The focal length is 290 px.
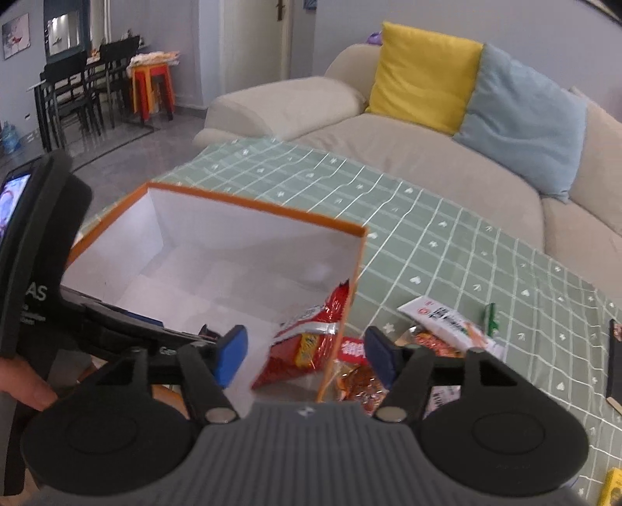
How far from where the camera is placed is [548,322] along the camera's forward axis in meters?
0.34

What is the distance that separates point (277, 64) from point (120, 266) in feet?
9.19

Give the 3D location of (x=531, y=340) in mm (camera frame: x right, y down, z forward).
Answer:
(324, 114, 316)

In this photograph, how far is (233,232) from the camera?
1.139 ft

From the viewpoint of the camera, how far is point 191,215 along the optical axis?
0.35m

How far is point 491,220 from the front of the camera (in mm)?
523

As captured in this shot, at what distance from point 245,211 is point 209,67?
2172 millimetres

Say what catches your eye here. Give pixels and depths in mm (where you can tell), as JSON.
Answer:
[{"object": "red snack bag", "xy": [311, 343]}, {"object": "yellow cushion", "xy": [420, 74], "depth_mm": 812}, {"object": "green stick packet", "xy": [492, 315], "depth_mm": 324}, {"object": "beige sofa", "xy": [389, 148], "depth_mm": 700}, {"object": "blue cushion", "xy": [521, 121], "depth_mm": 636}]

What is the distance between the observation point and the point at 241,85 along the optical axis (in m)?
2.16

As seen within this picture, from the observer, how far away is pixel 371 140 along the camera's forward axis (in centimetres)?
73.3

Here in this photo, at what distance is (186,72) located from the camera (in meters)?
1.83

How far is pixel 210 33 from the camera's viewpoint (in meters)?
1.59

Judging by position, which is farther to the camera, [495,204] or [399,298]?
[495,204]

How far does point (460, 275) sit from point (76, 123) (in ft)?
12.77

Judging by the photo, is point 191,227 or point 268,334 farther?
point 191,227

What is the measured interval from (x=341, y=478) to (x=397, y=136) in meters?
0.88

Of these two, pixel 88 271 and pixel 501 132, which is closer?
pixel 88 271

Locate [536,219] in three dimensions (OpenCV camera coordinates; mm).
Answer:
(573, -107, 556)
